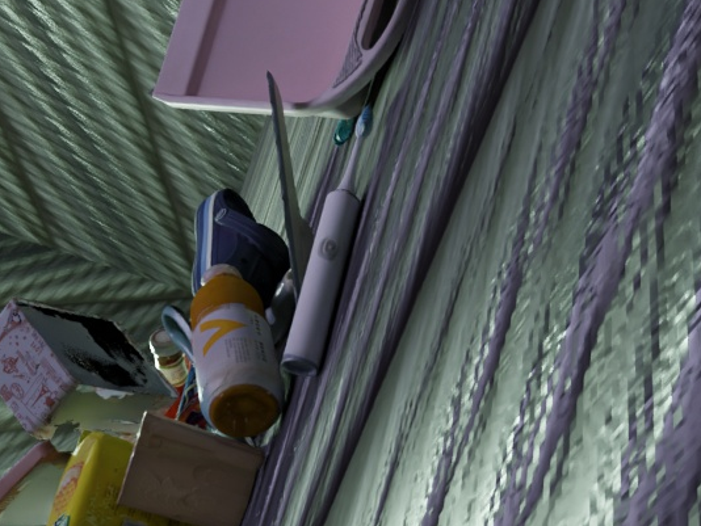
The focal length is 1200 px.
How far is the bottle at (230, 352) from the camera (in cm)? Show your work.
Edge pixels: (220, 265), (250, 438)
True size parallel to the image plane: about 14.7 cm
Size in pixels = sqrt((250 - 220)^2 + (438 - 265)^2) = 176 px
Depth = focal length * true size / size in pixels = 1200 * 14.7 / 176 = 100.2 cm
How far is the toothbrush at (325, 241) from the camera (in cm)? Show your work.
Edge pixels: (366, 106), (298, 376)
True size parallel to the image plane: about 20.0 cm
Size in pixels = sqrt((366 - 298)^2 + (376 - 106)^2) = 278 px
Depth = focal length * true size / size in pixels = 1200 * 20.0 / 278 = 86.3 cm
